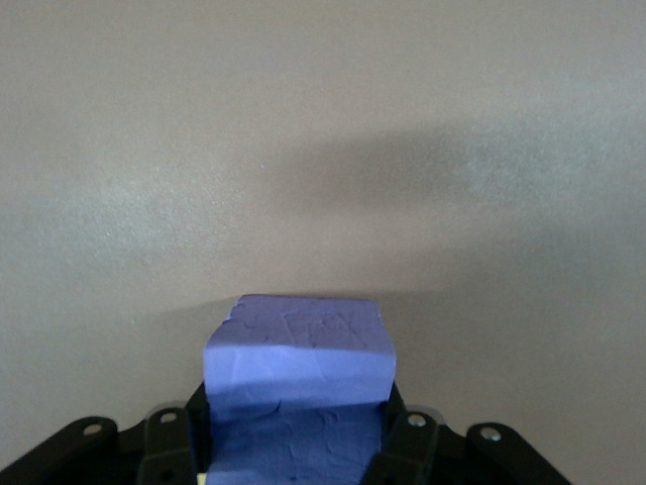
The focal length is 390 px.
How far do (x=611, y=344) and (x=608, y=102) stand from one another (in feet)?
0.362

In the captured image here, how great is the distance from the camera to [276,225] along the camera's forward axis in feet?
0.568

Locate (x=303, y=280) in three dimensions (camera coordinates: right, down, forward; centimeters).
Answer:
(-1.0, 1.5, 17.7)

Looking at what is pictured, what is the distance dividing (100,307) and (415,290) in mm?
144

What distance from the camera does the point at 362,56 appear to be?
0.164 metres

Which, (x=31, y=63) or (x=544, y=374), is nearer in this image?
(x=31, y=63)

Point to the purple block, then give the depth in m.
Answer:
[298, 365], 0.123 m

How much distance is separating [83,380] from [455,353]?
0.175 metres

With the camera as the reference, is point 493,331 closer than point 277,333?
No

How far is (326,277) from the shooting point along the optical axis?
6.96 inches

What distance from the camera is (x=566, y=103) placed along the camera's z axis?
0.552ft

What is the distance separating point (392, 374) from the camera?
12.6 centimetres

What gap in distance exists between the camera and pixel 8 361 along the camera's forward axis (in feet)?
0.589

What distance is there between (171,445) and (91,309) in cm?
10.8

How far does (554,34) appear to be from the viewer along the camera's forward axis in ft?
0.539

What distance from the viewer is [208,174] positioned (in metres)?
0.170

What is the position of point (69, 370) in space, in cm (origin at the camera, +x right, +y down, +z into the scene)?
(-12.0, 5.8, 18.1)
